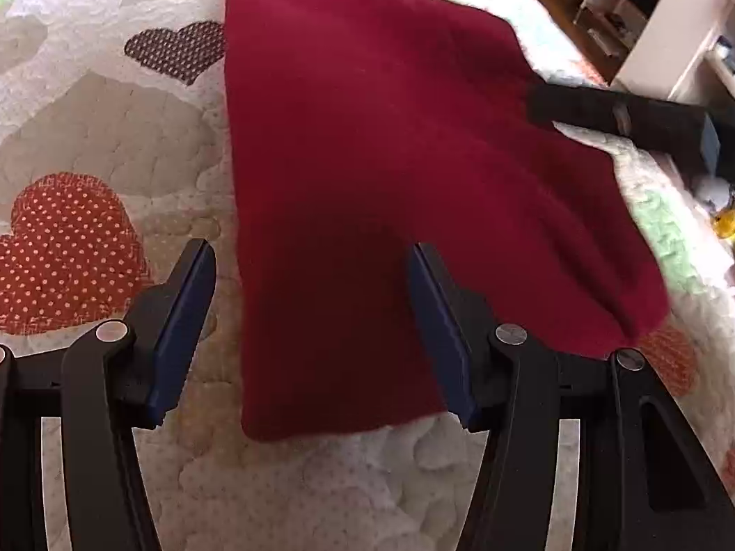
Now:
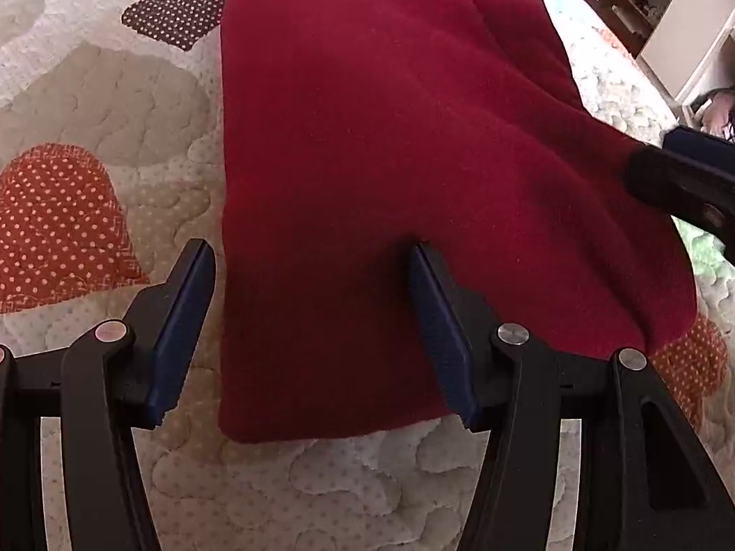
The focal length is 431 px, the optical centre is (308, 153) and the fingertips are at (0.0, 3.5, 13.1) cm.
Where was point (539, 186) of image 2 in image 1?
[521, 203]
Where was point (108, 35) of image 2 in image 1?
[113, 66]
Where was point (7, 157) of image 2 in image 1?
[20, 184]
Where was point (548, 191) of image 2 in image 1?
[530, 208]
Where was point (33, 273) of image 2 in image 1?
[55, 296]
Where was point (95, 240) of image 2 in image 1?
[114, 266]
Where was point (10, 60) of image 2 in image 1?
[16, 86]
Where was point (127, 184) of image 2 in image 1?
[141, 213]
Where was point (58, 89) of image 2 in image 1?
[67, 117]
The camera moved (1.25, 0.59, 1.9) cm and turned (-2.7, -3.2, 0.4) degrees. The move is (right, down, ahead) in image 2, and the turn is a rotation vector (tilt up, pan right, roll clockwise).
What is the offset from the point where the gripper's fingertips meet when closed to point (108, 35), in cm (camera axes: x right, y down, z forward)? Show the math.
In image 1: (113, 66)
Lens distortion: too large to triangulate
Depth ≈ 25.4 cm
Right of the camera ≈ -13.1 cm
Down from the camera ≈ -7.7 cm
From the fingertips = (right, down, depth) − fingertips = (-13.1, -7.7, 25.4) − (0.0, 3.5, 13.1) = (-13.1, -11.2, 12.3) cm
Between the fingers? no
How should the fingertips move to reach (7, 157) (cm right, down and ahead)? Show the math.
In image 1: (20, 184)
Lens distortion: too large to triangulate
Depth ≈ 18.4 cm
Right of the camera ≈ -15.6 cm
Down from the camera ≈ 0.2 cm
From the fingertips = (right, down, depth) − fingertips = (-15.6, 0.2, 18.4) − (0.0, 3.5, 13.1) = (-15.6, -3.3, 5.3) cm
Between the fingers? no
